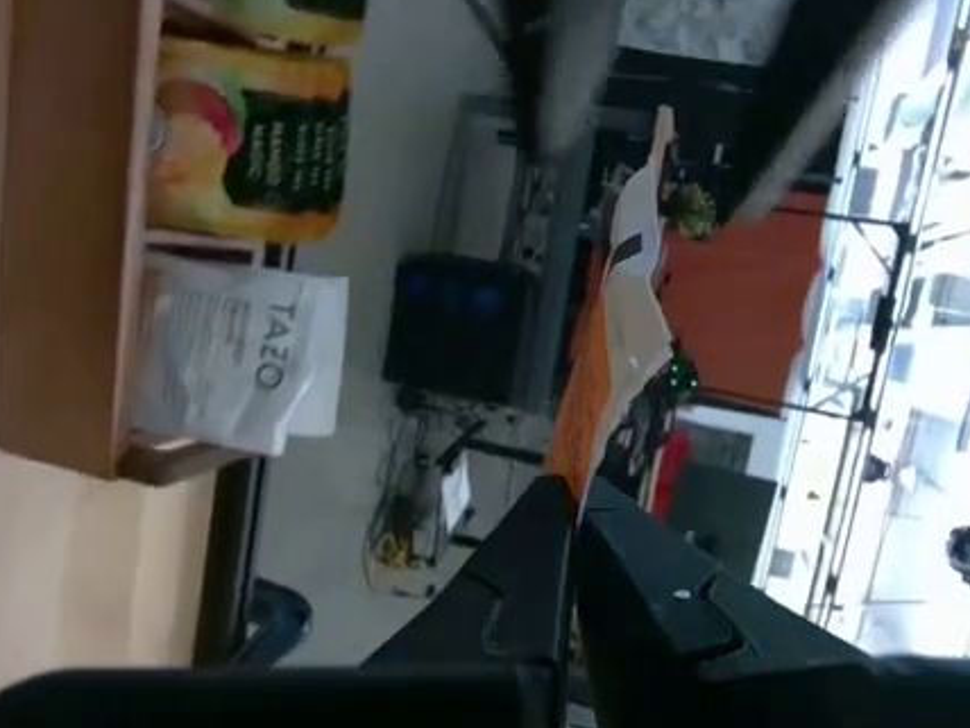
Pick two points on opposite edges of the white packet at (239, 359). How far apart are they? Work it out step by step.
True size ≈ 6.8 cm
Opposite edges: (228, 449), (251, 269)
Size in pixels = √((251 − 228)² + (449 − 269)²) = 181 px
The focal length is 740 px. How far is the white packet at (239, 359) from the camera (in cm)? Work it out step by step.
Depth = focal length × true size ÷ size in pixels = 740 × 6.8 ÷ 181 = 27.8 cm
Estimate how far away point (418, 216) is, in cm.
271.5
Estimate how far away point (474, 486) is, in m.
3.588
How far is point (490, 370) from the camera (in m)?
2.563
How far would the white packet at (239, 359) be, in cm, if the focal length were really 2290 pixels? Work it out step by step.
Depth = focal length × true size ÷ size in pixels = 2290 × 6.8 ÷ 181 = 86.0 cm
